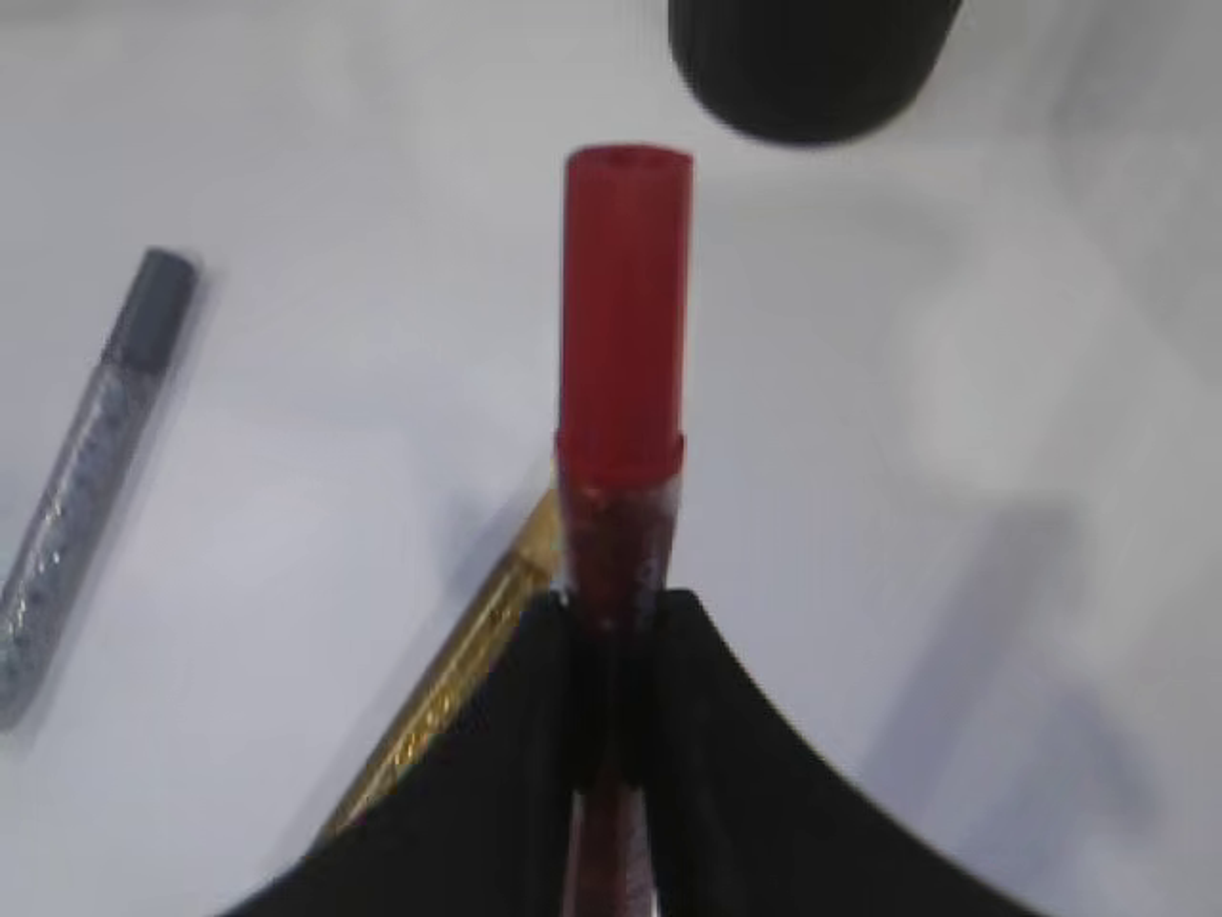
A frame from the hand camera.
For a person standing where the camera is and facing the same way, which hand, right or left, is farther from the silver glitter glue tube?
right
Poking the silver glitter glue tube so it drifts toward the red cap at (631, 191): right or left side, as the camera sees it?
left
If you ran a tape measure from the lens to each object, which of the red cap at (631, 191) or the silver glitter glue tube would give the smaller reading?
the red cap
